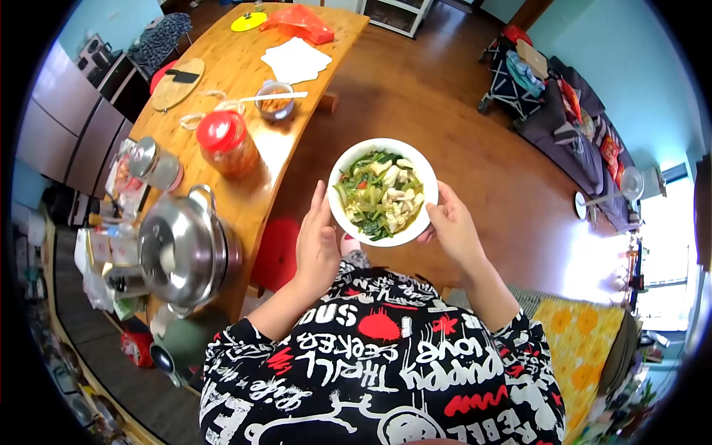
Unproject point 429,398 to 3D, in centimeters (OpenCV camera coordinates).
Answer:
(6.4, 18.0, 16.0)

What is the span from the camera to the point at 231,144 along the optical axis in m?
0.520

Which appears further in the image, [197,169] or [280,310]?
[197,169]

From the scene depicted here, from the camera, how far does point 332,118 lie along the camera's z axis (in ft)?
5.266

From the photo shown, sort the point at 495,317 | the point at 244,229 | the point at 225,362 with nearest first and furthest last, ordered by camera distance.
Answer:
the point at 225,362, the point at 495,317, the point at 244,229

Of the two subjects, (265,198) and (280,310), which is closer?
(280,310)

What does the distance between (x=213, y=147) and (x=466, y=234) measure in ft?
2.011

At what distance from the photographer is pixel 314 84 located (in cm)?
78.3

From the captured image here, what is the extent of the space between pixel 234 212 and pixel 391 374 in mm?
668

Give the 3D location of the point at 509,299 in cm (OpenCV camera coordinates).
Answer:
(24.5, 14.6, 30.5)

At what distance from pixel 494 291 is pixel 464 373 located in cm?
15.9

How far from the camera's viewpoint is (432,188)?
0.362 meters

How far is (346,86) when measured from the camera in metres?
1.741

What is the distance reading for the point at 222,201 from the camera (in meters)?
0.660

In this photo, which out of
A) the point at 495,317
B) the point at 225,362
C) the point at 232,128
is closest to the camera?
the point at 225,362

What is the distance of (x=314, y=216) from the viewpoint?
13.68 inches

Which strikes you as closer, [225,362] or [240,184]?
[225,362]

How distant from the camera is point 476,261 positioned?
311 millimetres

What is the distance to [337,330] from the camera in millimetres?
247

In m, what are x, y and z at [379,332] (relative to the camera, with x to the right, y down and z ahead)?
(0.020, 0.148, 0.254)

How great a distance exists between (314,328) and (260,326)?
134 mm

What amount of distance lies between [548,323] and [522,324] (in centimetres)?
44.5

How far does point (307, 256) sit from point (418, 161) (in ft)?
0.770
